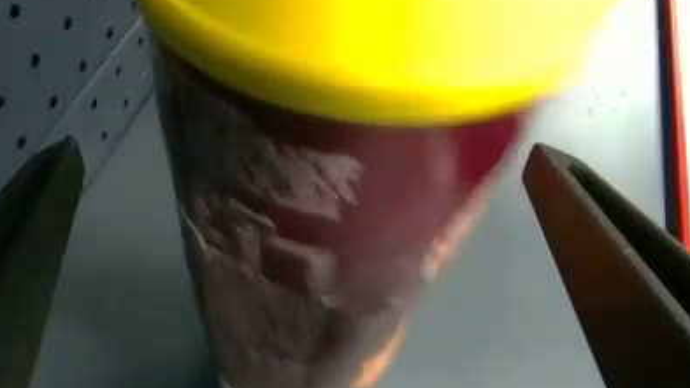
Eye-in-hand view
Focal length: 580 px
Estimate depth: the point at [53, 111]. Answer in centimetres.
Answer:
About 24 cm.
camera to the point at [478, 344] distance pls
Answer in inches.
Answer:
Around 11 in.
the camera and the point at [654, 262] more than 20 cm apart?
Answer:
No.
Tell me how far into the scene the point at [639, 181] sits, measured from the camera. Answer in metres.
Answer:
Approximately 0.33 m.
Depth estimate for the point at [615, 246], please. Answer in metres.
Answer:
About 0.10 m from the camera.
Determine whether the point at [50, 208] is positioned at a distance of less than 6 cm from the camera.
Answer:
No.
